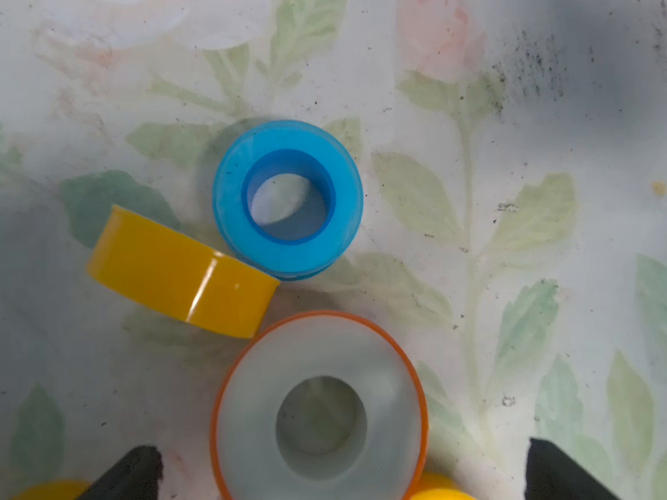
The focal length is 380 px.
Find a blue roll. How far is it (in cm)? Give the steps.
Location: (286, 146)
Opposite edges: (222, 158), (354, 237)
Size in pixels = √((354 - 222)² + (237 - 158)²) = 154 px
Physical size ≈ 5.5 cm
Distance from the camera = focal length · physical size / size in pixels = 380 · 5.5 / 154 = 13.6 cm
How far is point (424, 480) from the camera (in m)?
0.14
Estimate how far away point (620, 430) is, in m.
0.17
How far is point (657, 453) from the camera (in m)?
0.17
